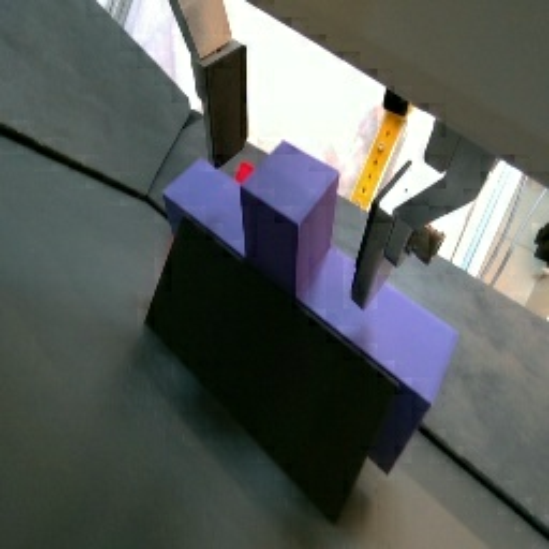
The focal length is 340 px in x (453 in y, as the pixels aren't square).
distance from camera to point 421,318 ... 14.3 cm.
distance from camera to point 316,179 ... 13.8 cm.
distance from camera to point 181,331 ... 17.0 cm.
